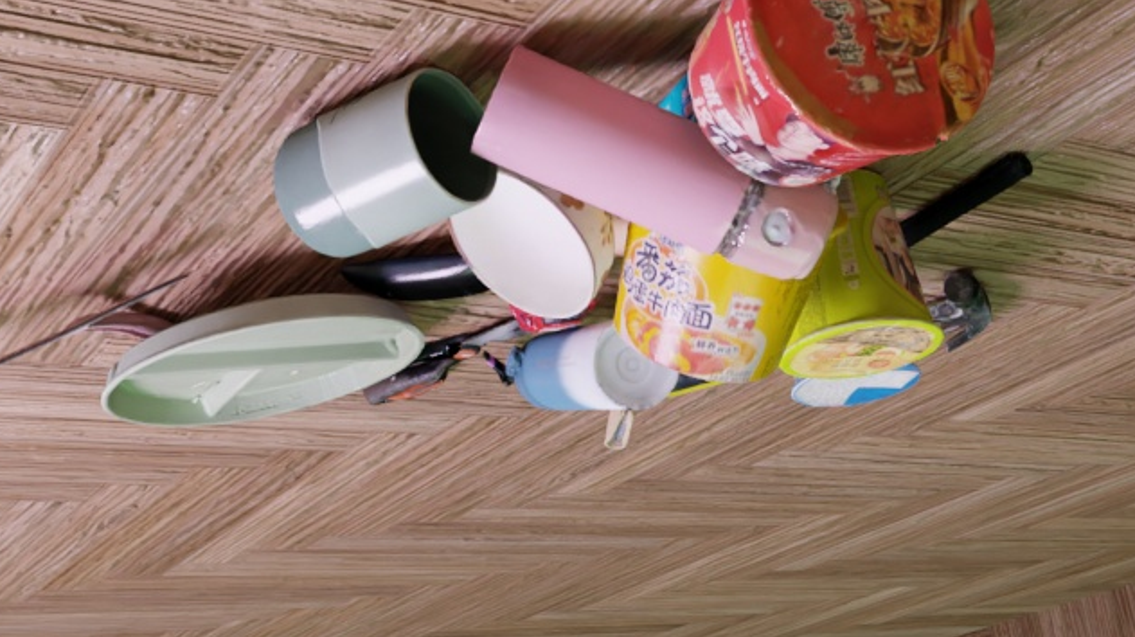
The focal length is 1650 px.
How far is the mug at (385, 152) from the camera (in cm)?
94.4
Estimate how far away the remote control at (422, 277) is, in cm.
114.4
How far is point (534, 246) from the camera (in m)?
1.002
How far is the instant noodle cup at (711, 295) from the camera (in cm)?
102.6
